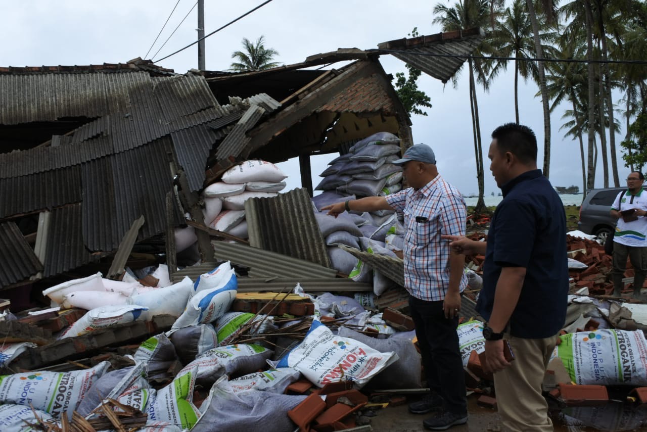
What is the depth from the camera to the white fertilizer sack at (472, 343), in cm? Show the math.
Edge pixels: (460, 323), (466, 366)
Actual size parallel to the image plane ≈ 35.8 cm
Apparent size = √((466 - 460)² + (366 - 323)²) = 43 px
Focal length ≈ 500 px
Depth = focal length × actual size / apparent size = 500 × 35.8 / 43 = 416.3 cm
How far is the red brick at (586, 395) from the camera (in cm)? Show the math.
Edge pixels: (559, 394), (608, 394)
Actual size parallel to the image plane ≈ 35.0 cm
Apparent size = 608 - 559 = 49 px
Depth = focal length × actual size / apparent size = 500 × 35.0 / 49 = 357.1 cm
